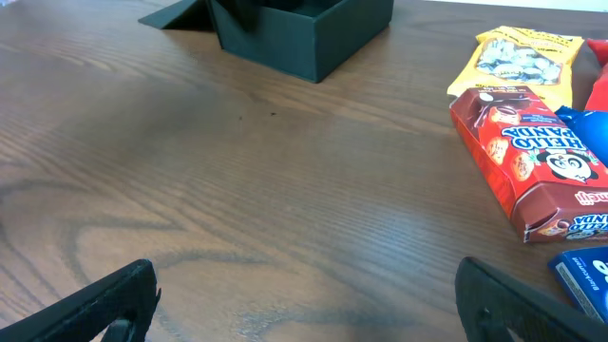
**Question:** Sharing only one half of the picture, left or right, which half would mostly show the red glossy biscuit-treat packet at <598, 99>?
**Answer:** right

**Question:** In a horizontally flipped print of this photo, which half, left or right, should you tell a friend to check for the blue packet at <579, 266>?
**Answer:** left

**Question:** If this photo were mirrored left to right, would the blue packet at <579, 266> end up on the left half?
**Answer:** yes

